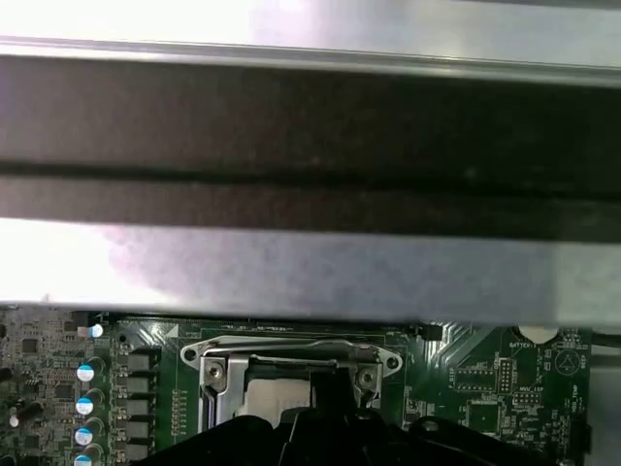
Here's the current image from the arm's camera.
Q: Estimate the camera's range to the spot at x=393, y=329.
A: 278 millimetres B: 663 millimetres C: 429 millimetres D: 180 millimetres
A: D: 180 millimetres
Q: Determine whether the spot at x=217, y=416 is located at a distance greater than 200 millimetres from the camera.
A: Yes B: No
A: B: No
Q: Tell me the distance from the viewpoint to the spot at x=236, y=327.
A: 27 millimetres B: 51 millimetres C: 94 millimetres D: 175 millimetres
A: D: 175 millimetres
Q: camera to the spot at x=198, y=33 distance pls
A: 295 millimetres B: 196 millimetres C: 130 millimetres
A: B: 196 millimetres
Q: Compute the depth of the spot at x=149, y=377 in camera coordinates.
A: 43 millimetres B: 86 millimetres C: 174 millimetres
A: C: 174 millimetres
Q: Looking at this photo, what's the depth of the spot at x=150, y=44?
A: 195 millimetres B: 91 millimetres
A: A: 195 millimetres
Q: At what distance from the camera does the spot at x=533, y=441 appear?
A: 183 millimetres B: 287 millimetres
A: A: 183 millimetres
